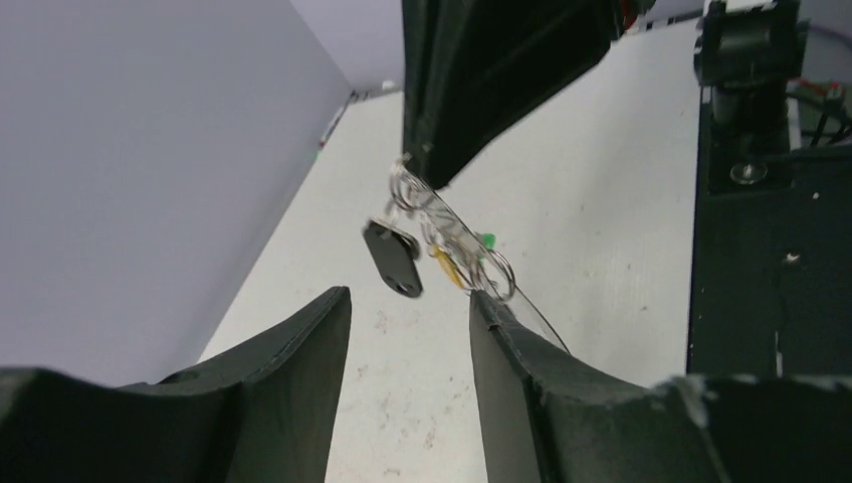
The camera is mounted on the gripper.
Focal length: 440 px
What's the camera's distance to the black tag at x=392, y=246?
173 mm
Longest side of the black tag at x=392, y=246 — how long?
34 mm
